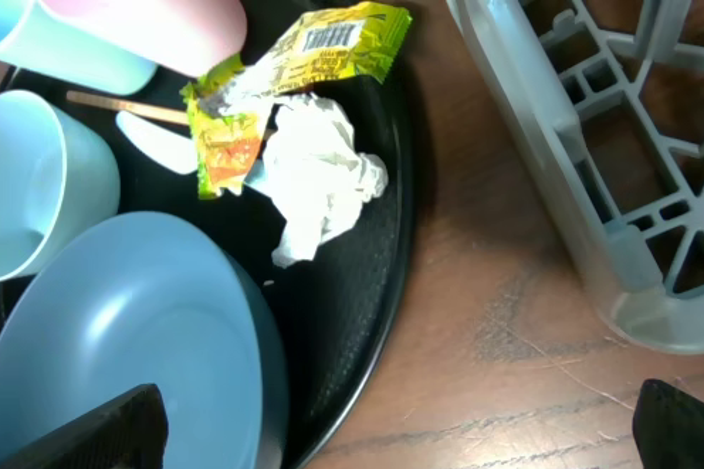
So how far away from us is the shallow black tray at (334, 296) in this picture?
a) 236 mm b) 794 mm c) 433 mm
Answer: a) 236 mm
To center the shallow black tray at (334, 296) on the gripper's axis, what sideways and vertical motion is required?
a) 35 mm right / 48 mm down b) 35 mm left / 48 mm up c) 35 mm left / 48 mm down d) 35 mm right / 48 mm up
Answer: c) 35 mm left / 48 mm down
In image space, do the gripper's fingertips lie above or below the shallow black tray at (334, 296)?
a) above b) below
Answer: b) below
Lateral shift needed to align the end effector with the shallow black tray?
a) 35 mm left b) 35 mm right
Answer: a) 35 mm left
